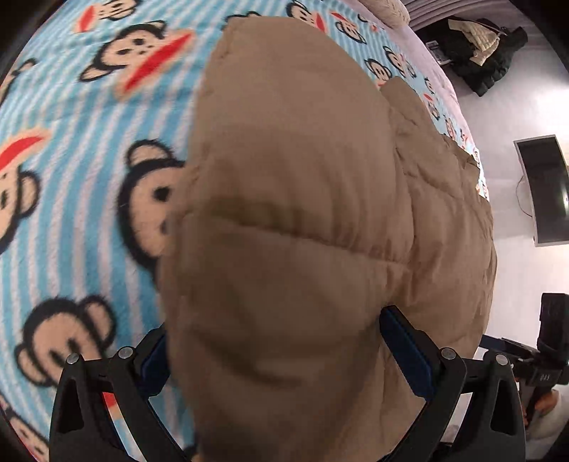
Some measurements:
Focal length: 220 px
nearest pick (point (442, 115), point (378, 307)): point (378, 307)
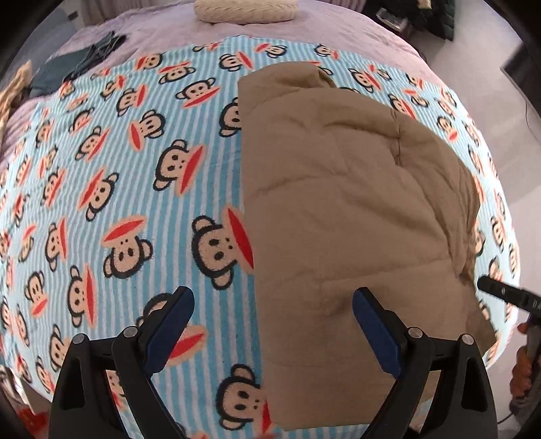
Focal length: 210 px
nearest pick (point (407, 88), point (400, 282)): point (400, 282)
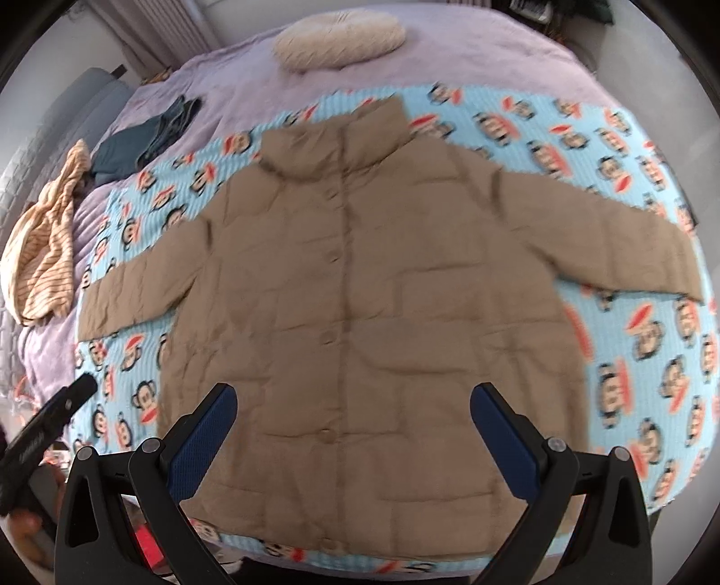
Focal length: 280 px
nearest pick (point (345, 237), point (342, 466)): point (342, 466)
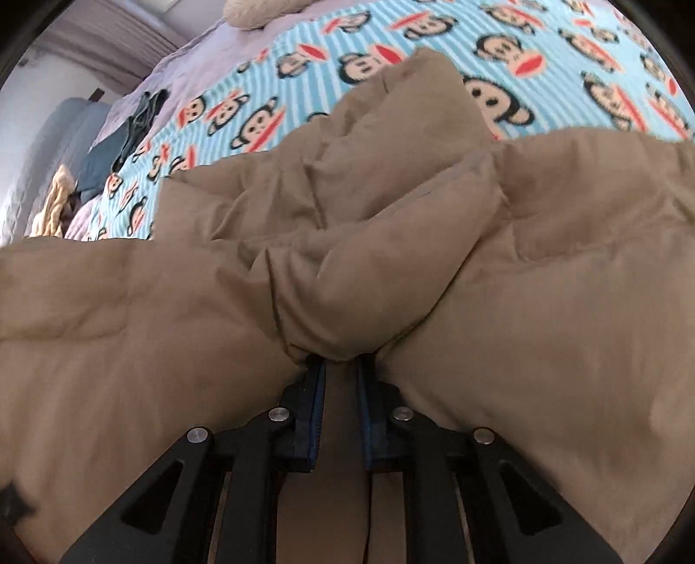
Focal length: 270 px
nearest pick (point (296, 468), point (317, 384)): point (296, 468)
